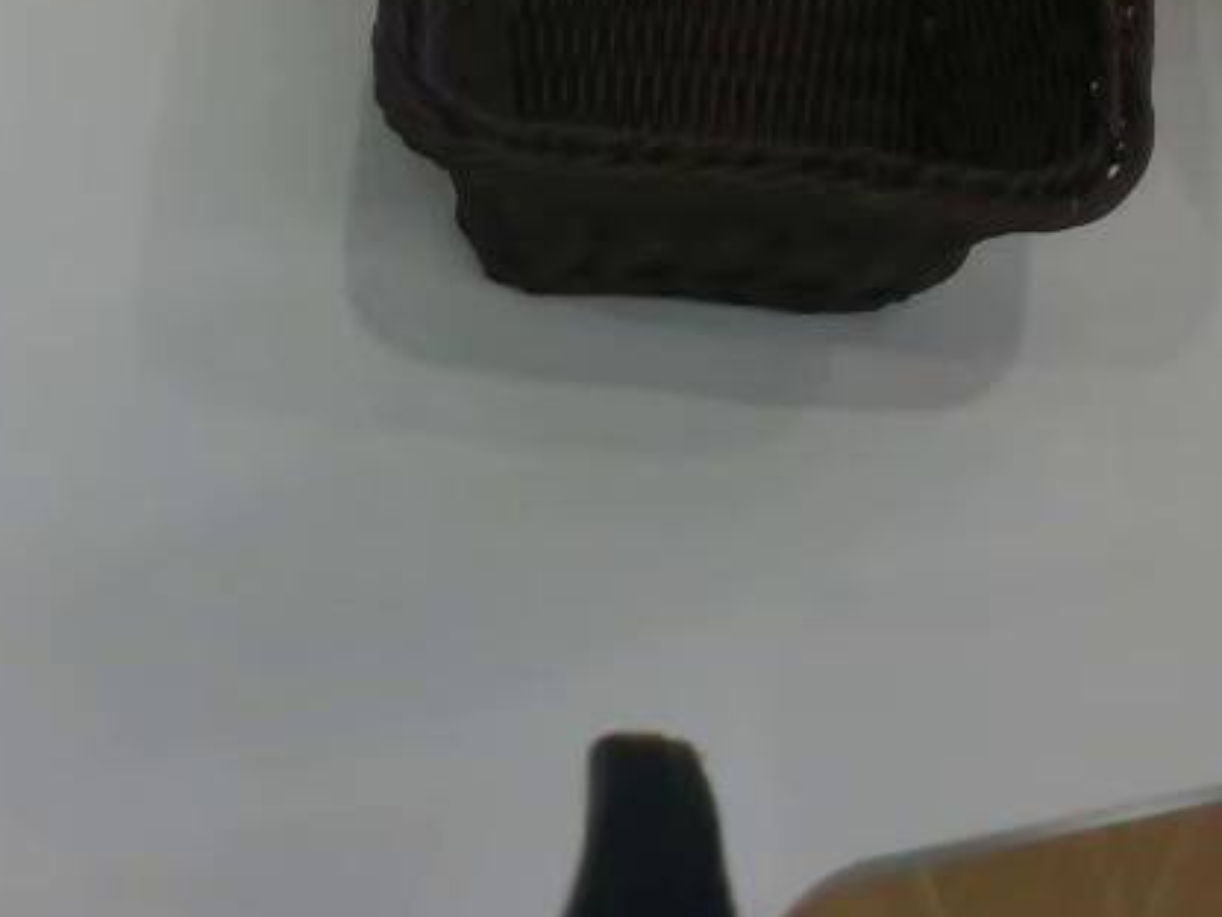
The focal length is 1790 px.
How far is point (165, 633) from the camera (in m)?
0.495
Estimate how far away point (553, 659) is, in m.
0.492
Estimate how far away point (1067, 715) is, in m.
0.485
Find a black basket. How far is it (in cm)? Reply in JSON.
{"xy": [779, 19], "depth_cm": 58.9}
